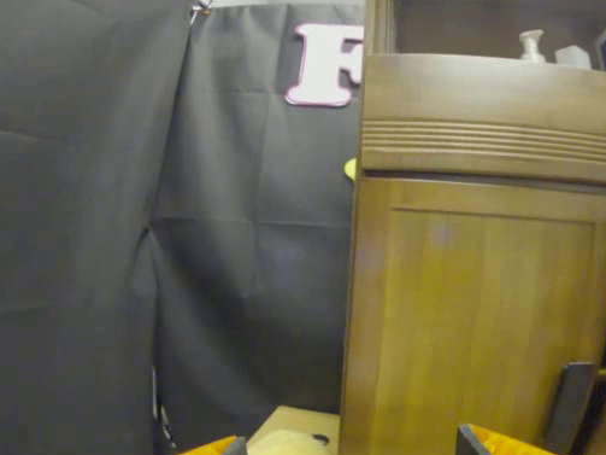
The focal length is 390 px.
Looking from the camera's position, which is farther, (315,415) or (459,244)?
(315,415)

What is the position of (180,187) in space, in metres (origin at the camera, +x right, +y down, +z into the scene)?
(-0.339, -0.126, 1.019)

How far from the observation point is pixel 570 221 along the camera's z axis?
1.090 feet

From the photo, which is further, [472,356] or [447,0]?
[447,0]

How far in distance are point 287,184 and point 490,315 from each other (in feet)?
2.369

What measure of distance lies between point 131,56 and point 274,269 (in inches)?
31.31

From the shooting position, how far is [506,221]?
35.3 centimetres

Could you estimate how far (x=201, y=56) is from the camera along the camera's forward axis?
3.543ft

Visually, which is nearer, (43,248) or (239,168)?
(43,248)

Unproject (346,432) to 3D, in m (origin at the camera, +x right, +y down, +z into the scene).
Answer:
(0.047, 0.279, 0.402)

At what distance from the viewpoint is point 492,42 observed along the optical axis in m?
0.710

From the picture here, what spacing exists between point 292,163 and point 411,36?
47.4 centimetres

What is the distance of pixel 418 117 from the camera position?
0.386m

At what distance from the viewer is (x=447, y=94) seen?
1.242ft

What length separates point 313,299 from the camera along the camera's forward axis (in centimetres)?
96.1

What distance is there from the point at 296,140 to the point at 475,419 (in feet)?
2.806

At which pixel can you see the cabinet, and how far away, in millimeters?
(539, 289), 342 millimeters

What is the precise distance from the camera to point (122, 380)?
0.814 metres
